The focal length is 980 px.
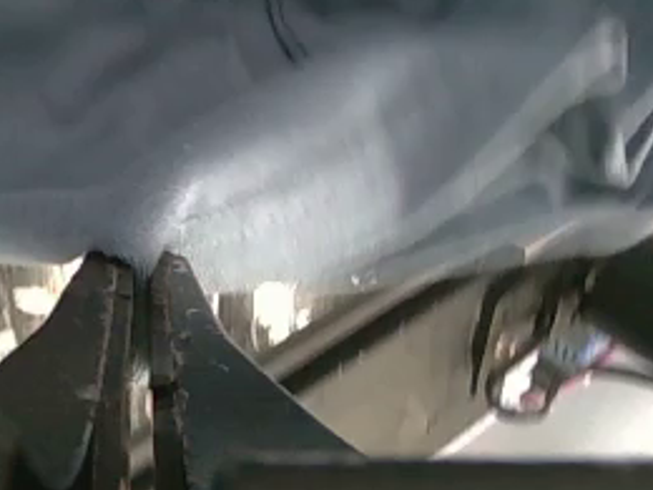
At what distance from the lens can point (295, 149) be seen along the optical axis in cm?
17.3

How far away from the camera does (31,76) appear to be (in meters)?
0.23

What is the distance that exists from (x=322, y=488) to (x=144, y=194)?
114 millimetres

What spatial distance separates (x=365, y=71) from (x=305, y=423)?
0.12 meters

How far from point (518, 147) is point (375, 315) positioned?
0.22m

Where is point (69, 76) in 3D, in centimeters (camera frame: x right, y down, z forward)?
(-6.3, -4.1, 23.4)

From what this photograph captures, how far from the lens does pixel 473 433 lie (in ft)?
1.92

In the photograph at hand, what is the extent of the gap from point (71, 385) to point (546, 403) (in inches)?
22.08

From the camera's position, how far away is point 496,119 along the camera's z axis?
8.77 inches

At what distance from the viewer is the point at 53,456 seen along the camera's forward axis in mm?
71

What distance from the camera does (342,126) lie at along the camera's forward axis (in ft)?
0.60

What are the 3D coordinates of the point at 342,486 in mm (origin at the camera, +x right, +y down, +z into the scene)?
(0, 8, 35)

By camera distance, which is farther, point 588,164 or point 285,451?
point 588,164

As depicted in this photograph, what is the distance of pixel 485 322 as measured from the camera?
0.51m

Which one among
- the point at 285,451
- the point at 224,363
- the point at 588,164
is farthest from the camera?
the point at 588,164

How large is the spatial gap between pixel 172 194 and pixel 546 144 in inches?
4.63

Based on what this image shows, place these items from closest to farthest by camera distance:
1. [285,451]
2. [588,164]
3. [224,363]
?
[285,451], [224,363], [588,164]

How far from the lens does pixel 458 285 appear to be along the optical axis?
0.48 m

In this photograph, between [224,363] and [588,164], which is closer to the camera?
[224,363]

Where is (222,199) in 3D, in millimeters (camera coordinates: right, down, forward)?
(-17, -7, 156)

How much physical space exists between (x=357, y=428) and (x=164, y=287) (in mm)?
366

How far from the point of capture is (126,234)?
138mm
